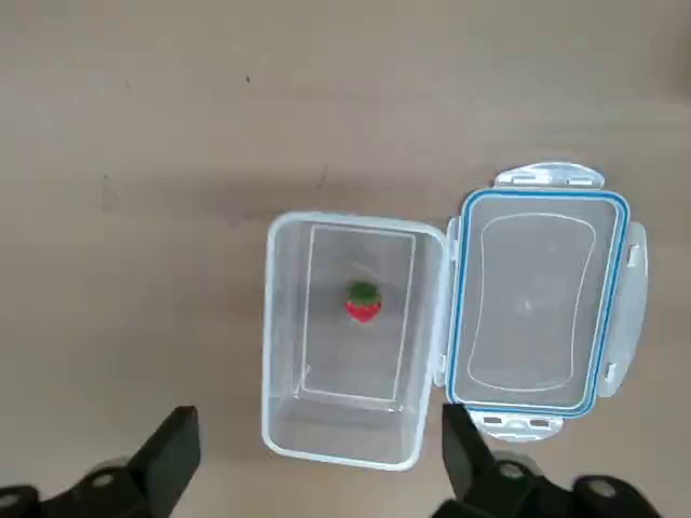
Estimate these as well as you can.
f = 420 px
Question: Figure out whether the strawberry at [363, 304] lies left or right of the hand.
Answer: right

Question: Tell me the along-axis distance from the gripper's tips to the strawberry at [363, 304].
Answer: roughly 7.6 inches

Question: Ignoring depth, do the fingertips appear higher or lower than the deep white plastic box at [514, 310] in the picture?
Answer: lower

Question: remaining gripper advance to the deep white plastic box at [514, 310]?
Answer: roughly 8.0 inches

